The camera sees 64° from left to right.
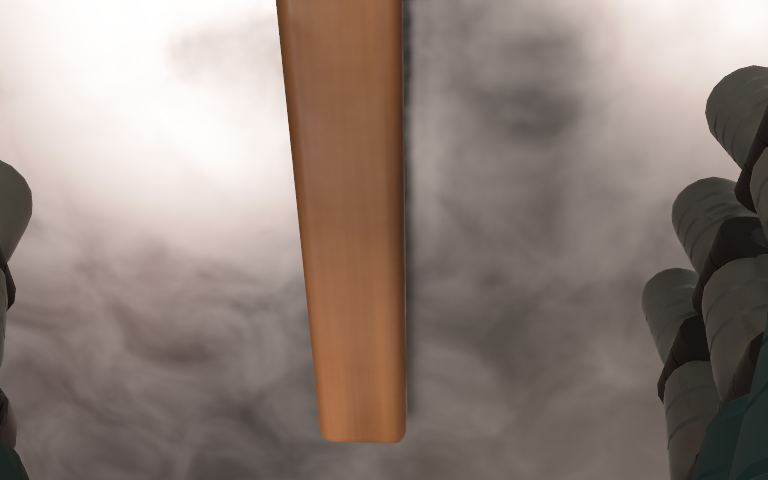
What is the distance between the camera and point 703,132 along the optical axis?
274mm

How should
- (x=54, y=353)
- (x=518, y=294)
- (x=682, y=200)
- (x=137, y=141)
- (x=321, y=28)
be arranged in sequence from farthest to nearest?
(x=54, y=353) > (x=518, y=294) > (x=137, y=141) > (x=321, y=28) > (x=682, y=200)

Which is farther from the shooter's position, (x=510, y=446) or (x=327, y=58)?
(x=510, y=446)

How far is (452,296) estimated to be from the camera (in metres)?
0.324

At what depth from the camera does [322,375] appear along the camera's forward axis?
327 millimetres

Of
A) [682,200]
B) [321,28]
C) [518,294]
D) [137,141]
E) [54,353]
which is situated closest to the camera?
[682,200]

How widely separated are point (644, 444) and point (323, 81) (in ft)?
0.920

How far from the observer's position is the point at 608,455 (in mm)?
371

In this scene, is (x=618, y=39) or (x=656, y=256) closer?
(x=618, y=39)

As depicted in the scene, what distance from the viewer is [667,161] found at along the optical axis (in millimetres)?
281

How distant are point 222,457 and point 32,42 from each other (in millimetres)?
262

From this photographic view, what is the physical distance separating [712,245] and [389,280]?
15.1 cm

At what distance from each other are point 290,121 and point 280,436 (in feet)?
0.690

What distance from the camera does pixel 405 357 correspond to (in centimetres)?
32.6

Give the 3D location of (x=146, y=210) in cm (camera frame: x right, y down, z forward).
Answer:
(-12.0, -1.5, 31.2)

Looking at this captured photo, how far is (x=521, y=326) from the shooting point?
331 mm

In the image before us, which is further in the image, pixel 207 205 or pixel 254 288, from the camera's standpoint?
pixel 254 288

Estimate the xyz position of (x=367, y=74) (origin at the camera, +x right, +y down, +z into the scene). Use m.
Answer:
(-0.007, -0.066, 0.249)

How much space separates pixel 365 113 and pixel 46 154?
0.534ft

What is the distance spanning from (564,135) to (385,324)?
123mm

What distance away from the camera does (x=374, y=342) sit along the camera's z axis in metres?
0.314

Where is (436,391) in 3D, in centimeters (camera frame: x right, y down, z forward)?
(3.0, 8.7, 35.6)

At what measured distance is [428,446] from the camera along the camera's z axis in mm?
378
